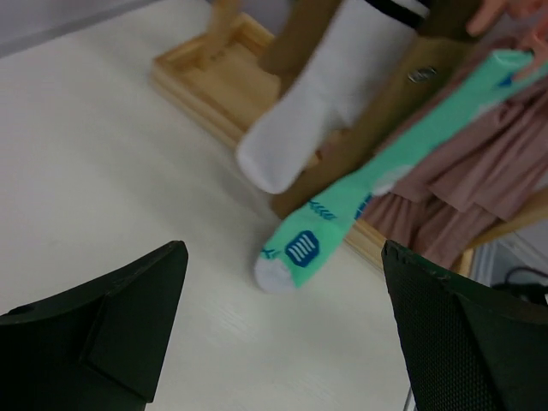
Is the sock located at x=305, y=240 located left or right of the gripper in the camera view? Right.
For the sock, the stationary target, which direction must the pink garment located at x=480, y=175 be moved horizontally in the image? Left.
When the pink garment located at x=480, y=175 is moved to the sock, is the motion up or down in the image? Down.
